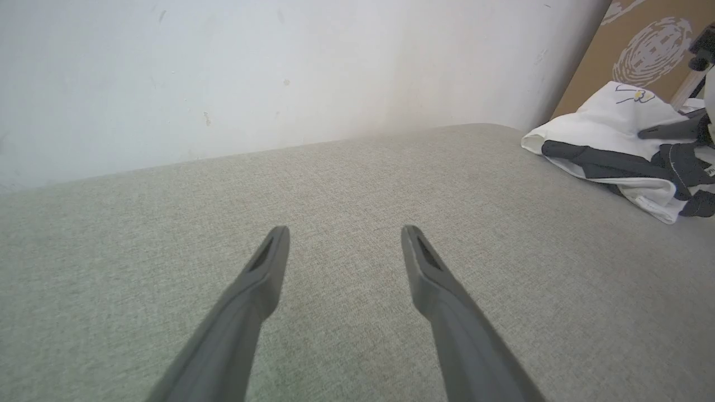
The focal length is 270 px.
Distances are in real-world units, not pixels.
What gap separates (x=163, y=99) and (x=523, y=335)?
0.451 metres

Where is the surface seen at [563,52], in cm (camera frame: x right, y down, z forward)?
(63.5, -43.5, 81.5)

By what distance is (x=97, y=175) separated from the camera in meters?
0.361

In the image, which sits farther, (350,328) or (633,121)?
(633,121)

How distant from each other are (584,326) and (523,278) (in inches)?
1.53

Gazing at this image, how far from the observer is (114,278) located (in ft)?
0.475

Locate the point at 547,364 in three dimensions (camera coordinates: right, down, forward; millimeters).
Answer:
(95, 84, 132)

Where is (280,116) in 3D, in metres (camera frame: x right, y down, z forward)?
(-0.125, -0.130, 0.460)

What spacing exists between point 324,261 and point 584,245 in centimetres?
20.7

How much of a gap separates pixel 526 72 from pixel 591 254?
748 millimetres

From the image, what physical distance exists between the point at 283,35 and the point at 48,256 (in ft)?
1.204

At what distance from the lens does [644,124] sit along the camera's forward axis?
320 millimetres

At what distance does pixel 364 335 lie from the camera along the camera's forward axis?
0.133 meters

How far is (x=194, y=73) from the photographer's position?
1.186 feet

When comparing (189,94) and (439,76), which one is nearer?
(189,94)

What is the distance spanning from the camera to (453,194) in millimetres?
254

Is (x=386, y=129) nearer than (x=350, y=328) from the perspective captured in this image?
No

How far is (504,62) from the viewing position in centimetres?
69.3

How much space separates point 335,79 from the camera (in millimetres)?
476

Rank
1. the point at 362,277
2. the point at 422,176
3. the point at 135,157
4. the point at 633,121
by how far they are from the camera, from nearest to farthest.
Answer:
the point at 362,277, the point at 422,176, the point at 633,121, the point at 135,157

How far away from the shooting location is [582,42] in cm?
84.0

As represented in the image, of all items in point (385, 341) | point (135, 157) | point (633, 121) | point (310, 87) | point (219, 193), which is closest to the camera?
point (385, 341)

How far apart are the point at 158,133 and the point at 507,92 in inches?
32.77
